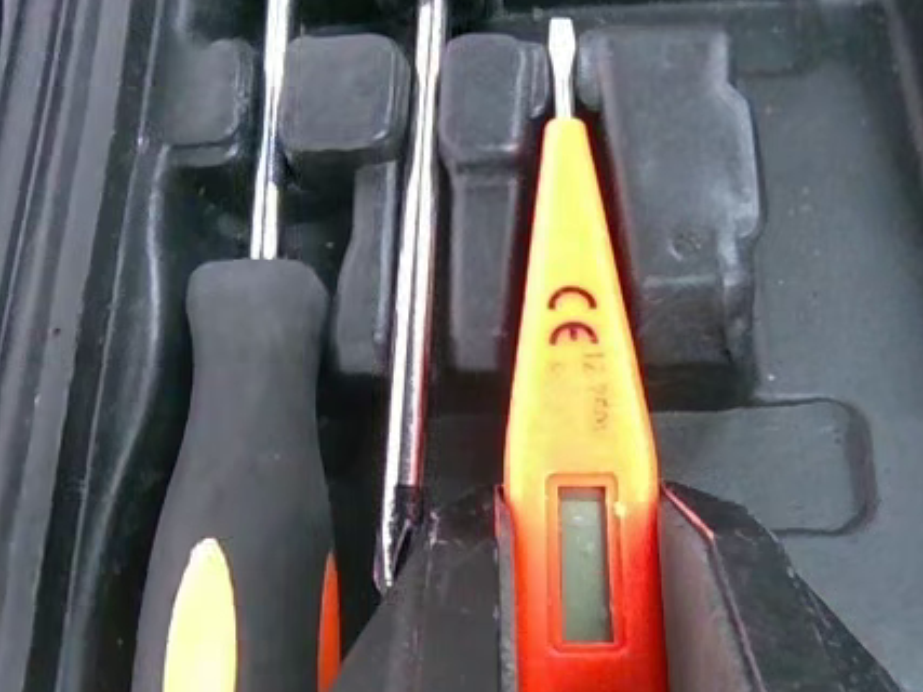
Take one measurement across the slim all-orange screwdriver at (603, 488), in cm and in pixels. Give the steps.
True span ≈ 1.6 cm
Endpoints: (504, 492), (658, 487)
Apparent span = √((658 − 504)² + (492 − 487)²) = 154 px
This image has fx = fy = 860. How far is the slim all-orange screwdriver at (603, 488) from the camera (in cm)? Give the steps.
Distance from the camera = focal length × true span / apparent span = 860 × 1.6 / 154 = 8.9 cm
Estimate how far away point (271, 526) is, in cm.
9.5
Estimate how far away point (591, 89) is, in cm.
10.9
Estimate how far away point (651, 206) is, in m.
0.102
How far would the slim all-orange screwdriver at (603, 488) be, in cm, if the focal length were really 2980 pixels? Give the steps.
Distance from the camera = focal length × true span / apparent span = 2980 × 1.6 / 154 = 31.0 cm
